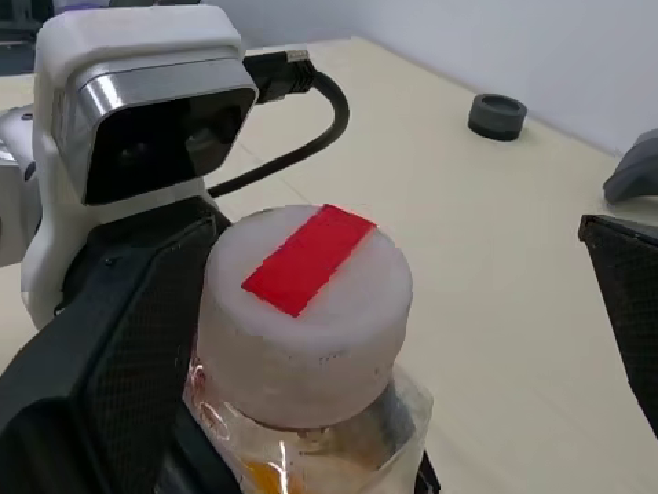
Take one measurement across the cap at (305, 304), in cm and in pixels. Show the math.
Physical size ≈ 4.5 cm
Edges: (287, 426), (320, 207)
Size in the image = √((320 - 287)² + (426 - 207)²) = 221 px
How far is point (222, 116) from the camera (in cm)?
13.4
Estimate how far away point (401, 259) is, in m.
0.108
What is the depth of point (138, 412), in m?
0.068
